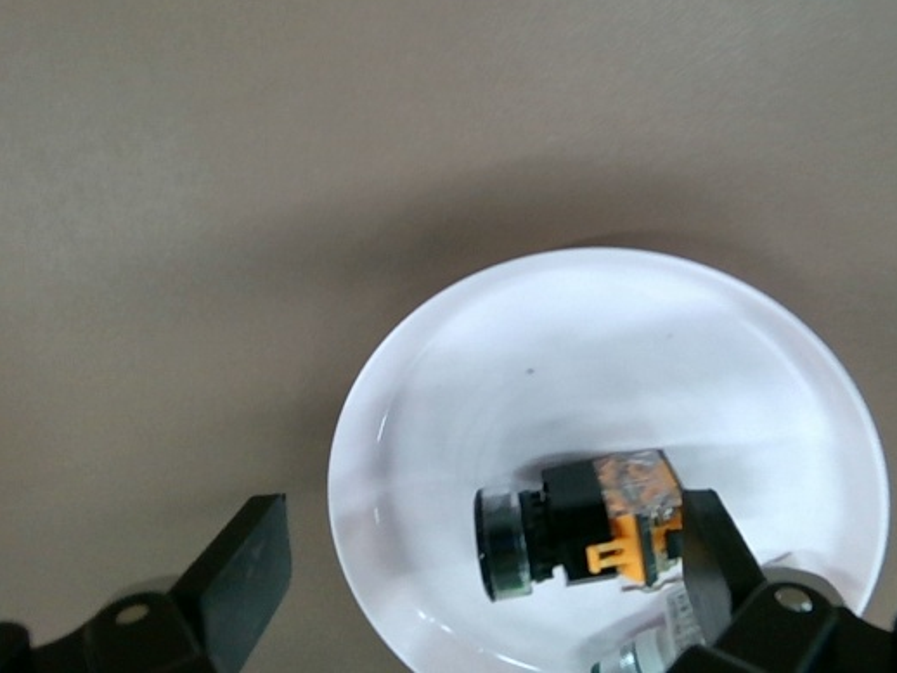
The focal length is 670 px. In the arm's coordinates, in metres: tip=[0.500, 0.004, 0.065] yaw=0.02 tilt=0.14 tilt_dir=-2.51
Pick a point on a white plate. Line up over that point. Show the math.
White plate: at (556, 357)
Going straight down, the gripper lands at: (519, 391)
Error right in the picture ≈ 0.013 m
Error up in the picture ≈ 0.013 m
Picture right, in the arm's axes = (cos(yaw), sin(yaw)) = (cos(0.02), sin(0.02)) = (1.000, 0.020)
Picture up, in the arm's axes = (-sin(yaw), cos(yaw)) = (-0.020, 1.000)
Move = error right × picture right + error up × picture up = 0.013 × (1.000, 0.020) + 0.013 × (-0.020, 1.000) = (0.013, 0.013) m
New position = tip + move = (0.500, 0.004) + (0.013, 0.013) = (0.513, 0.017) m
Distance to move = √(0.013² + 0.013²) = 0.018 m
Lined up before the move (within 0.02 m)? 0.018 < 0.02, so yes
